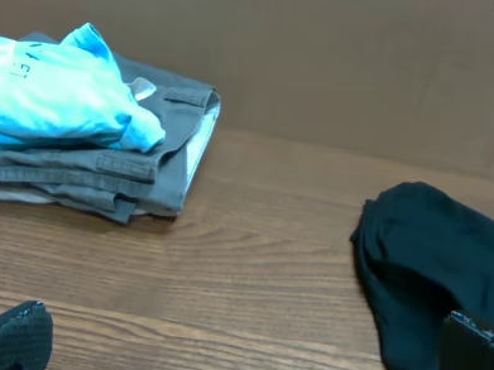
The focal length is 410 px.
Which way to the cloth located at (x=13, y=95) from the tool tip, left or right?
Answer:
left
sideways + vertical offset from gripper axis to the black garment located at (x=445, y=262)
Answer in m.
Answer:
0.179 to the right; 0.160 down
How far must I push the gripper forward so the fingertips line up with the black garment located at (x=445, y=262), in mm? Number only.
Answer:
233
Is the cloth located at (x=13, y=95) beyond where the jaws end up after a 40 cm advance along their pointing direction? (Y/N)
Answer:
N
